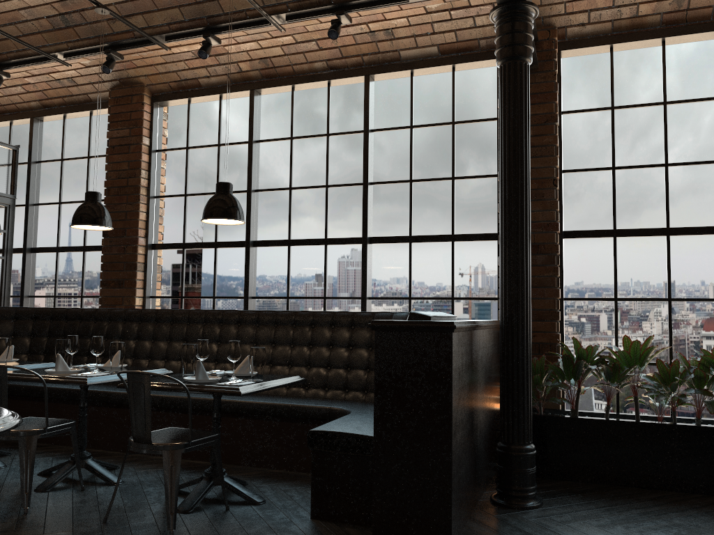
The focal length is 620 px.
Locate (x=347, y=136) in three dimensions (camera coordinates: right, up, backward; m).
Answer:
(-0.09, 1.25, -5.92)

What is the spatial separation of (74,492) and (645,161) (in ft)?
16.0

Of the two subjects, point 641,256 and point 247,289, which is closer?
point 641,256

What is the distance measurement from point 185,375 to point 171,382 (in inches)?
15.1

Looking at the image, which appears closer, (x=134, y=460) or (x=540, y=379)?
(x=540, y=379)

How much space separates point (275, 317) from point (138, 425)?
2107 millimetres

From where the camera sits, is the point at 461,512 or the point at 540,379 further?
the point at 540,379

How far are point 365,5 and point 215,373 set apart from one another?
9.47ft

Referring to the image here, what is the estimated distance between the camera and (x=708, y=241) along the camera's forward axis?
4794mm

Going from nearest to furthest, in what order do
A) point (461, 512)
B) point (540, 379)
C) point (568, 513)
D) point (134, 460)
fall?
point (461, 512) < point (568, 513) < point (540, 379) < point (134, 460)

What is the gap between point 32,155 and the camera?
721 cm

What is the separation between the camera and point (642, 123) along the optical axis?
502 centimetres

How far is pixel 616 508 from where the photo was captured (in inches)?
151

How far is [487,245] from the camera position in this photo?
538cm

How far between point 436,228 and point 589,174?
4.45 ft

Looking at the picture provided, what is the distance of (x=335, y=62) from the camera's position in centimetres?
585

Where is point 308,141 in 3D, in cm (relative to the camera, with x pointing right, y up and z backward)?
(-47, 123, -606)

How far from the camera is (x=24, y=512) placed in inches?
141

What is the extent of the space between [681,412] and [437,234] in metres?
2.40

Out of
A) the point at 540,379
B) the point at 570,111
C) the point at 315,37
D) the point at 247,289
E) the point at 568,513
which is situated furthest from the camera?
the point at 247,289

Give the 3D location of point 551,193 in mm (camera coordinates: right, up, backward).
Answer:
(1583, 603, -5023)

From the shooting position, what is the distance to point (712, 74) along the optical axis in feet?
16.0

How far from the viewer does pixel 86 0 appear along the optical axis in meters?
4.98
